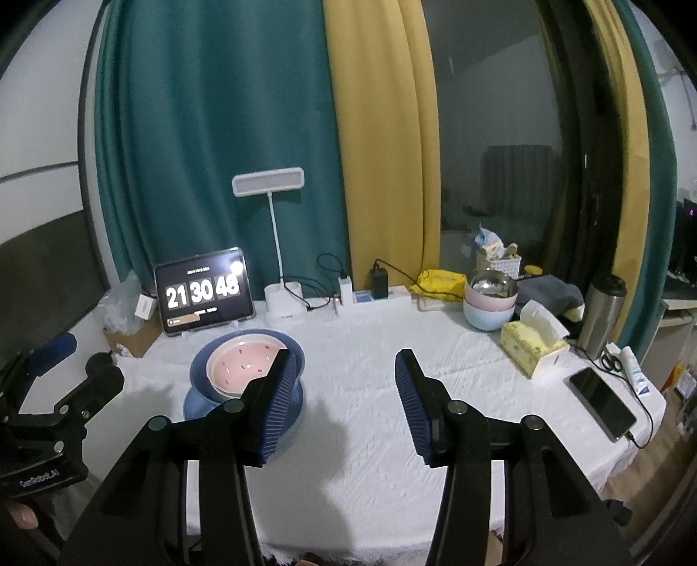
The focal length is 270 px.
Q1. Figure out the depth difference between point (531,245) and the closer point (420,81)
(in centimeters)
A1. About 68.1 centimetres

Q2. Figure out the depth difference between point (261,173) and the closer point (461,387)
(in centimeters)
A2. About 11.6 centimetres

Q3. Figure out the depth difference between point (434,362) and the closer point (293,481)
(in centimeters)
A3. About 18.8 centimetres

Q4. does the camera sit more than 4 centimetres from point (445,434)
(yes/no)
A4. Yes

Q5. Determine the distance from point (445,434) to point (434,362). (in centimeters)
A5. About 41.6 centimetres

